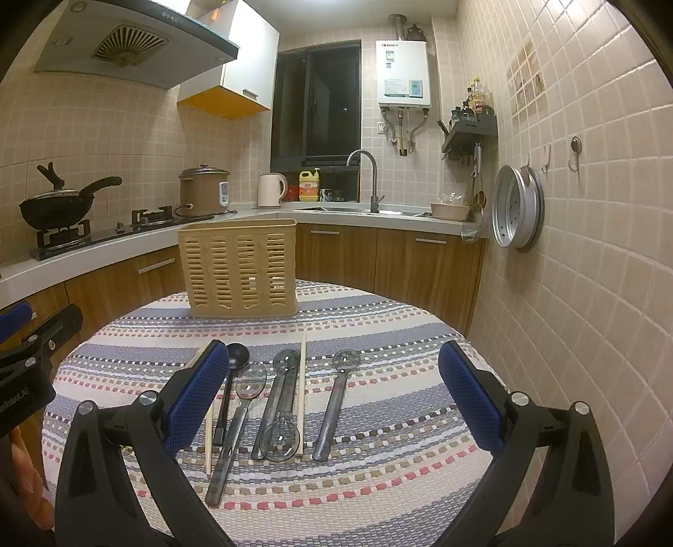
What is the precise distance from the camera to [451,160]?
1307 mm

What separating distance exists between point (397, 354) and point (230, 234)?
27.9 cm

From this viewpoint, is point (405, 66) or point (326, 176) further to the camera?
point (326, 176)

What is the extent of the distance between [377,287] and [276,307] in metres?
0.90

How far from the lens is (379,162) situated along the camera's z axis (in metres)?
1.60

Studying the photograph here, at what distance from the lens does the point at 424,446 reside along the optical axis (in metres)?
0.18

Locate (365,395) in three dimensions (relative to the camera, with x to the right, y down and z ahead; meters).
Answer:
(0.030, 0.127, 0.251)

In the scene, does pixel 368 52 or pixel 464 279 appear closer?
pixel 464 279

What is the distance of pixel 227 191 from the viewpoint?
118.9cm

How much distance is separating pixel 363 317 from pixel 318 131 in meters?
1.72

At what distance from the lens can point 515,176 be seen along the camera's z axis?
54.7 cm

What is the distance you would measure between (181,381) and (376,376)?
24.4 cm

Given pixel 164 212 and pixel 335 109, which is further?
pixel 335 109

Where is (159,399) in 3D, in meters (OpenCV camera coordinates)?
(-0.054, 0.038, 0.059)

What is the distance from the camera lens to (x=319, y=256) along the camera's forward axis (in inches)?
50.59

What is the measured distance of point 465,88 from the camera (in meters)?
1.16

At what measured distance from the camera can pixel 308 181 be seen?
1.79m
